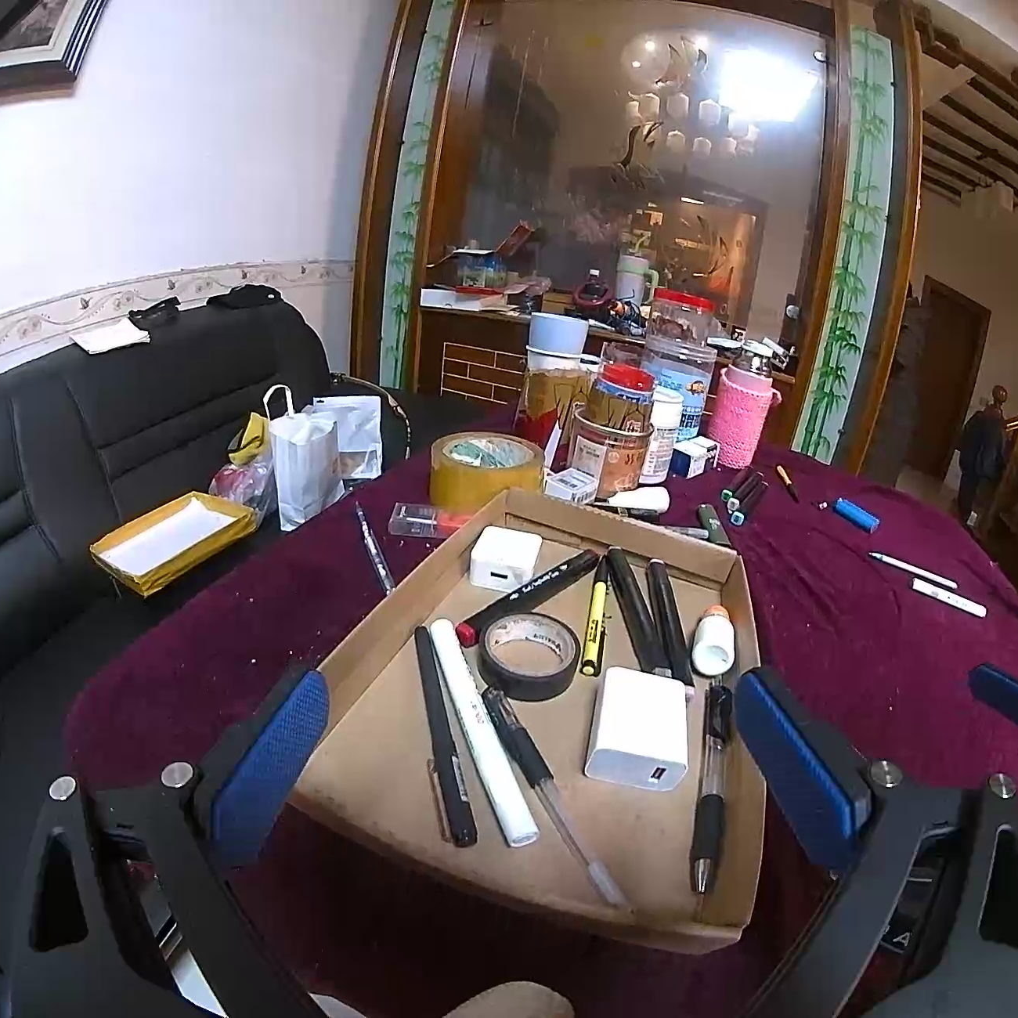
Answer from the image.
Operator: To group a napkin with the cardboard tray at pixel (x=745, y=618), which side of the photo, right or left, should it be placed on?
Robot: right
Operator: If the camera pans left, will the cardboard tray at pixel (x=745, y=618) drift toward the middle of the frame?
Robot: no
